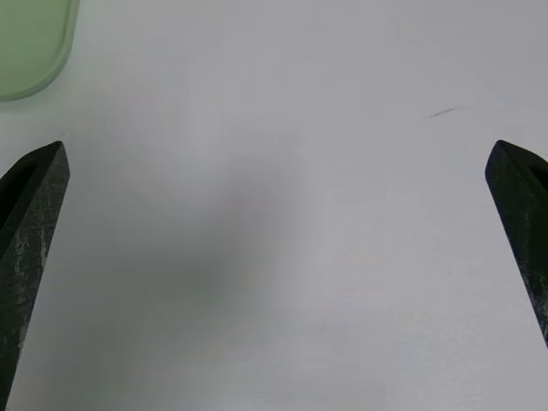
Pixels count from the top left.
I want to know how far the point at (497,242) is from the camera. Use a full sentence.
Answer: In camera coordinates, the point at (497,242) has a depth of 28.7 cm.
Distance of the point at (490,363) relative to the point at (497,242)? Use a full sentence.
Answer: The distance separating the point at (497,242) and the point at (490,363) is roughly 5.9 cm.
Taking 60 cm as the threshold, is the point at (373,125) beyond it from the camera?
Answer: No
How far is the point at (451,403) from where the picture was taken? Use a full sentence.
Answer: The camera sees the point at (451,403) at a depth of 26.7 cm.
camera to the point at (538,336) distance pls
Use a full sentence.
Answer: Looking through the camera, the point at (538,336) is about 28.0 cm away.
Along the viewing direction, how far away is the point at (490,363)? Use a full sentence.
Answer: From the lens, the point at (490,363) is about 27.4 cm away.
